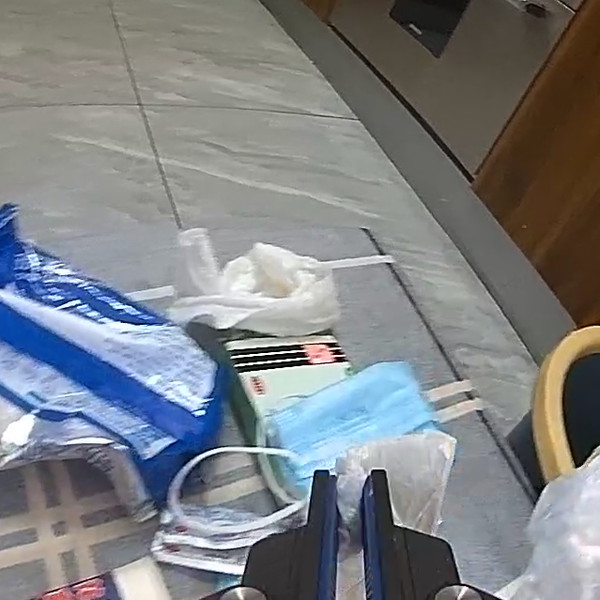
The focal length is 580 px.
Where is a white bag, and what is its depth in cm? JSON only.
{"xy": [271, 291], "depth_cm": 31.9}
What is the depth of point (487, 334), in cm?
80.3
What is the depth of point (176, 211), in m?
0.722
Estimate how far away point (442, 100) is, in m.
0.879
